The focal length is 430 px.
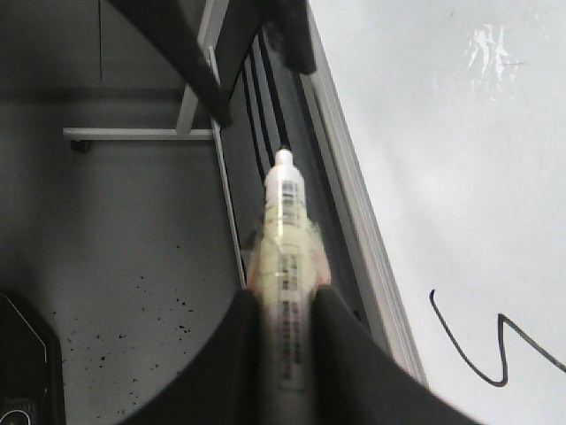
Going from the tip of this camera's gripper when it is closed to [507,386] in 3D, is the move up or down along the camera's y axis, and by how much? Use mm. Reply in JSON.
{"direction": "down", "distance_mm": 78}

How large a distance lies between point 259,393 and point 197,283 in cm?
104.4

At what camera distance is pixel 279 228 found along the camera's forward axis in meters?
0.127

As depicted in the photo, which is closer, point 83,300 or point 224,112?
point 224,112

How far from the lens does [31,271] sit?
98.4 cm

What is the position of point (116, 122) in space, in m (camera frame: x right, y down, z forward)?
(-0.458, -0.216, 1.171)

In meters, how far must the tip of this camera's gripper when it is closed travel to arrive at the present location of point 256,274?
0.015

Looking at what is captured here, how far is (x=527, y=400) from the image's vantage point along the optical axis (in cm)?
25.5

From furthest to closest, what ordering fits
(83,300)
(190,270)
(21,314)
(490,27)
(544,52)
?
(190,270)
(83,300)
(21,314)
(490,27)
(544,52)

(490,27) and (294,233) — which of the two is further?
(490,27)

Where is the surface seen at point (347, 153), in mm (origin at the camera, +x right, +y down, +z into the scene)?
(49, -40, 352)

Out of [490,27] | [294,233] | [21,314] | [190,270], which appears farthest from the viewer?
[190,270]

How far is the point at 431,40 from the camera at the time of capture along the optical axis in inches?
12.86

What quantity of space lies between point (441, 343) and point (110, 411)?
2.842 ft

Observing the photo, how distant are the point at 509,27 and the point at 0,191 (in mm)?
1108

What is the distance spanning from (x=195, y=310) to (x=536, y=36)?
0.951 metres

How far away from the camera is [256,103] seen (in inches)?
23.04

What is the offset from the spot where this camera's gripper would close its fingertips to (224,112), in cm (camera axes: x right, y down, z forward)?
(-2.0, -6.1, 2.0)

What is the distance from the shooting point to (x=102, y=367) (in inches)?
37.49

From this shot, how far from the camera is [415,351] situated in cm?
29.8

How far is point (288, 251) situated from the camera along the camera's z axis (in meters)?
0.119

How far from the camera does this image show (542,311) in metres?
0.258

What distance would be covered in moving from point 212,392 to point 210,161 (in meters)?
1.198

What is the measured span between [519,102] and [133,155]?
1.055 meters

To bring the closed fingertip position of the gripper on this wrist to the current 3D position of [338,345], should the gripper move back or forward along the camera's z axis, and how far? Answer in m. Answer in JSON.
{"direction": "back", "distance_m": 0.033}

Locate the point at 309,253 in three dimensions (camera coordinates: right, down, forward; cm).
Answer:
(0.6, 1.4, 12.3)

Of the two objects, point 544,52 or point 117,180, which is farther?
point 117,180
